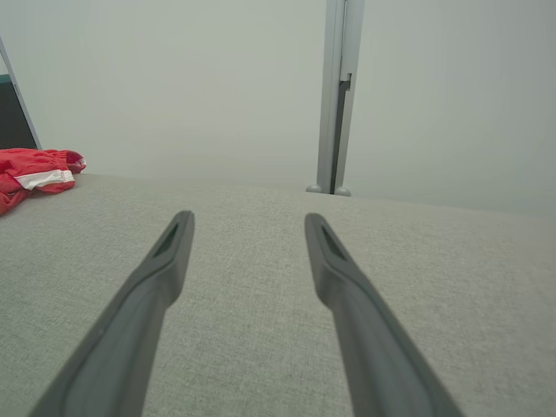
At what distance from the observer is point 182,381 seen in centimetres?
17.9

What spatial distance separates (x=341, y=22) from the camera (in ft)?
1.831

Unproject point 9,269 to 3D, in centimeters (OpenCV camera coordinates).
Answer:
(-28.2, 6.5, 26.7)

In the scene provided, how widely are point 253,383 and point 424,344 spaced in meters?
0.121

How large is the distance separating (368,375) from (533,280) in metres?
0.294

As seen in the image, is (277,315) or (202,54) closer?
(277,315)

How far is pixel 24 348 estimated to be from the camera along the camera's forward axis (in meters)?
0.195

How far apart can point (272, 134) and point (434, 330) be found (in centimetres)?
57.2

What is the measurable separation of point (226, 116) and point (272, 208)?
41.8 centimetres

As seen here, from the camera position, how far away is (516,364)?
193 millimetres

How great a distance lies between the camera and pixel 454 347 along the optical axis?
203 millimetres

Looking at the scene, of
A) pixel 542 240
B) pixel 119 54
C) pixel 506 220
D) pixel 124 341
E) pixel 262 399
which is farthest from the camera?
pixel 119 54

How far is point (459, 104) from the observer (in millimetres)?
572

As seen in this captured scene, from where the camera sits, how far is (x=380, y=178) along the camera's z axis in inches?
27.10

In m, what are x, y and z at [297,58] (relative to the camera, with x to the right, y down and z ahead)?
(0.042, -0.322, 0.604)

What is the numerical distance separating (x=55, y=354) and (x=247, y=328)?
0.144 meters

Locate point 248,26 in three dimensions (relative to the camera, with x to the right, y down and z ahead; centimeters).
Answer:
(-6.4, -39.3, 59.7)

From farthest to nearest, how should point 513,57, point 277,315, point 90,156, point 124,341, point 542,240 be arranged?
point 90,156, point 513,57, point 542,240, point 277,315, point 124,341

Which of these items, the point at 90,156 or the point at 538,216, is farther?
the point at 90,156

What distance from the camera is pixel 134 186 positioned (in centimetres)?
46.3

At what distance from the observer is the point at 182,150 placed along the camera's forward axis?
2.576ft

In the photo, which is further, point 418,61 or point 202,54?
point 202,54

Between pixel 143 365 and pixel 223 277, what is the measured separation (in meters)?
0.198
